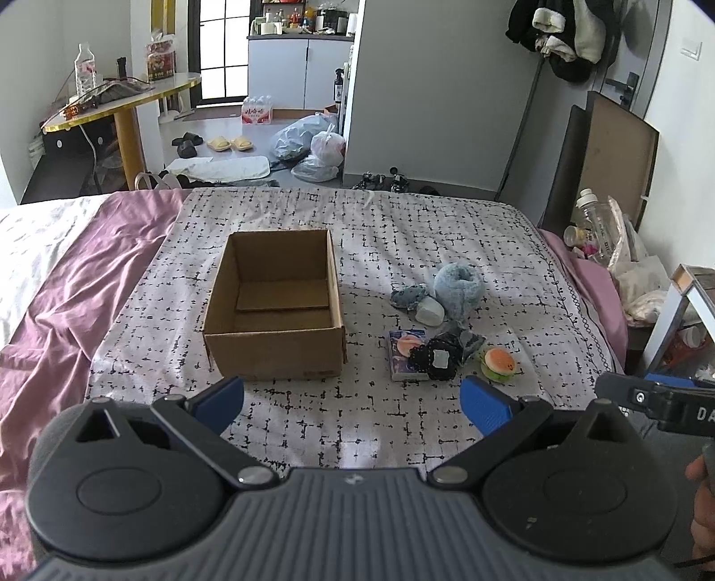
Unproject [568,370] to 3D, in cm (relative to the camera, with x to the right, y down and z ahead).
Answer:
(34.3, 11.4, 44.1)

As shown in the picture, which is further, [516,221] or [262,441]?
[516,221]

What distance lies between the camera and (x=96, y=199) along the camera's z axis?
65.2cm

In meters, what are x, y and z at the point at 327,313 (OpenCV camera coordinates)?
(-0.037, 0.022, 0.476)

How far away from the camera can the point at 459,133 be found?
149.5 centimetres

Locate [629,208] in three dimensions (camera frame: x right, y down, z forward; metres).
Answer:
(0.889, -0.289, 0.763)

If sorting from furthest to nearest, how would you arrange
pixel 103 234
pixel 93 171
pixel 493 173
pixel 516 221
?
pixel 493 173, pixel 93 171, pixel 516 221, pixel 103 234

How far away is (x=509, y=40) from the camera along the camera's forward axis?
3.573 feet

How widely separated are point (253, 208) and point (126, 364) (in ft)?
1.404

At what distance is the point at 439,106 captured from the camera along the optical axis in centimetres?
138.8

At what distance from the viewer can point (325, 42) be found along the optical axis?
1.974m

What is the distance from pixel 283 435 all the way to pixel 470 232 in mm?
553

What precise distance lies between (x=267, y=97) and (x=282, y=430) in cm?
262.9

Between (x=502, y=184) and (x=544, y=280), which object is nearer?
(x=544, y=280)

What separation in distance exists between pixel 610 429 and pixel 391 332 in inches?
14.84

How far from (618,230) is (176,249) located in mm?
984

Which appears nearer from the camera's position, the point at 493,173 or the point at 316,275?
the point at 316,275

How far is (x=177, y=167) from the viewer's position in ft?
5.509

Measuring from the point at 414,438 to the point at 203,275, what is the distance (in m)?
0.412

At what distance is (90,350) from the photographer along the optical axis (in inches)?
14.53

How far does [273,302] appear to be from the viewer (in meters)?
0.481

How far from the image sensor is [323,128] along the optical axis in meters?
1.617

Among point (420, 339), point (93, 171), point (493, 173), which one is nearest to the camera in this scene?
point (420, 339)
